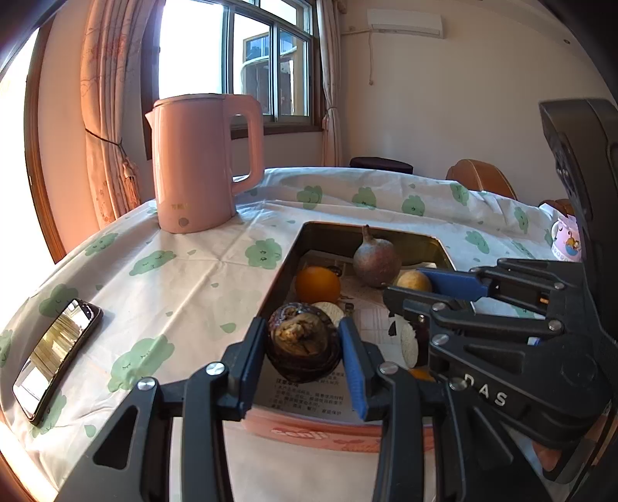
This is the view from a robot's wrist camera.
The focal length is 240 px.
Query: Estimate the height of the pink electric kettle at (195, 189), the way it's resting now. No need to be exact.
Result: 8 inches
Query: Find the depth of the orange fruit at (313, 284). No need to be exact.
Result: 7 inches
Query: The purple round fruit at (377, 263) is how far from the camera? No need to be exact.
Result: 8 inches
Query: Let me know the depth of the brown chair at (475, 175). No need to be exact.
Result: 43 inches
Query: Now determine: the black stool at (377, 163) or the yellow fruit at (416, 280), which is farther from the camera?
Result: the black stool
